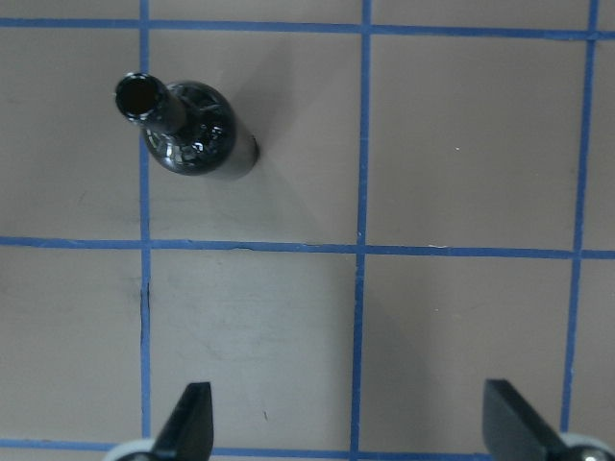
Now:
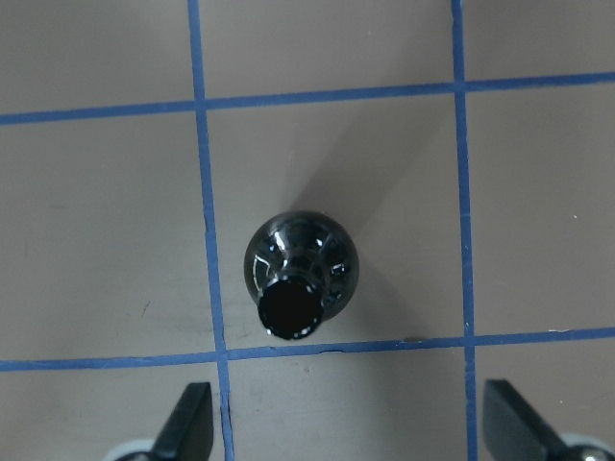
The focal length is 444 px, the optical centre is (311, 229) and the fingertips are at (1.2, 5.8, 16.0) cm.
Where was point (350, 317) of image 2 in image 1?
[258, 218]
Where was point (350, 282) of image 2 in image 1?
[225, 143]
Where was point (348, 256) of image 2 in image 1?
[230, 127]
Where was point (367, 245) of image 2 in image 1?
[279, 157]
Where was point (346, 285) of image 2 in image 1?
[222, 144]
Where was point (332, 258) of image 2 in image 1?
[212, 120]
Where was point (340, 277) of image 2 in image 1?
[217, 138]
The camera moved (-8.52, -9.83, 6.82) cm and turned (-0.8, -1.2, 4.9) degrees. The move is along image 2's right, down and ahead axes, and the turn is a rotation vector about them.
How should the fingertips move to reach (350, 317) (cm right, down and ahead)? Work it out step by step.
In image 1: (258, 218)
Lens distortion: small
With the camera's turn undone = (258, 218) rotated by (0.8, 1.2, -4.9) degrees = (266, 216)
Shift in y = 216 − 317 = -101 px
Pixels from centre = 216 − 229 = -13 px
Depth = (focal length × move down − pixels from centre × move ahead) ÷ shift = (444 × (-9.83) − (-13) × 6.82) ÷ (-101) = (-4364.52 − (-88.66)) ÷ (-101) = -4275.86 ÷ (-101) = 42.3 cm
Right of the camera = (x − centre x) × depth ÷ focal length = (350 − 311) × 42.3 ÷ 444 = 3.7 cm
Down from the camera = (y − centre y) × depth ÷ focal length = (317 − 229) × 42.3 ÷ 444 = 8.4 cm
Offset = (right, down, depth) − fingertips = (3.7, 8.4, 42.3) − (1.2, 5.8, 16.0) = (2.5, 2.6, 26.3) cm
If I closed now, would that point be between the fingertips? no
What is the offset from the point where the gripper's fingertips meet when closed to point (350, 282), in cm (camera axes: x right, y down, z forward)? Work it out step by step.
In image 1: (225, 143)
Lens distortion: small
With the camera's turn undone = (225, 143) rotated by (0.8, 1.2, -4.9) degrees = (227, 144)
Shift in y = 144 − 282 = -138 px
Pixels from centre = 144 − 229 = -85 px
Depth = (focal length × move down − pixels from centre × move ahead) ÷ shift = (444 × (-9.83) − (-85) × 6.82) ÷ (-138) = (-4364.52 − (-579.7)) ÷ (-138) = -3784.82 ÷ (-138) = 27.4 cm
Right of the camera = (x − centre x) × depth ÷ focal length = (350 − 311) × 27.4 ÷ 444 = 2.4 cm
Down from the camera = (y − centre y) × depth ÷ focal length = (282 − 229) × 27.4 ÷ 444 = 3.3 cm
Offset = (right, down, depth) − fingertips = (2.4, 3.3, 27.4) − (1.2, 5.8, 16.0) = (1.2, -2.5, 11.4) cm
If I closed now, would that point be between the fingertips? no
